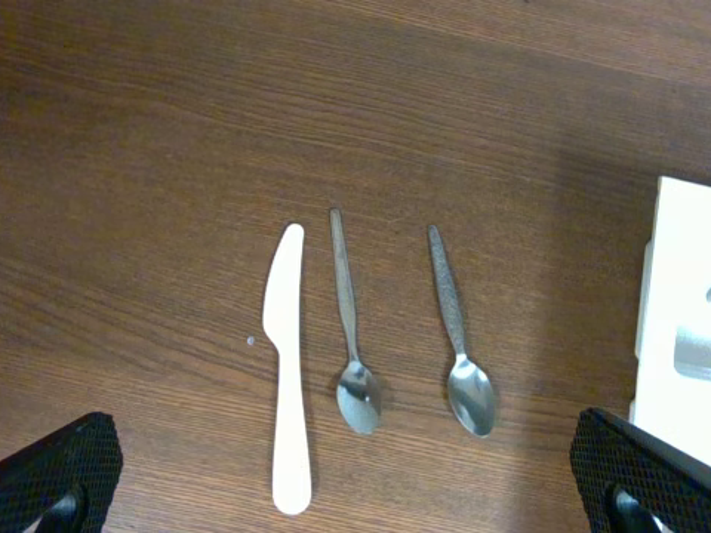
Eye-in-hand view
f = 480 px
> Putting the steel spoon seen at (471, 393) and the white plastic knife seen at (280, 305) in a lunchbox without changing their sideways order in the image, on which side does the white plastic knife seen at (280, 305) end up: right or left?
left
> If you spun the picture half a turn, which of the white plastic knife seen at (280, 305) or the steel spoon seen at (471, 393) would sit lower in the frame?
the white plastic knife
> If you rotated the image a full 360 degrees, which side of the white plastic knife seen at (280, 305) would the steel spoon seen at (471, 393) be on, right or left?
right
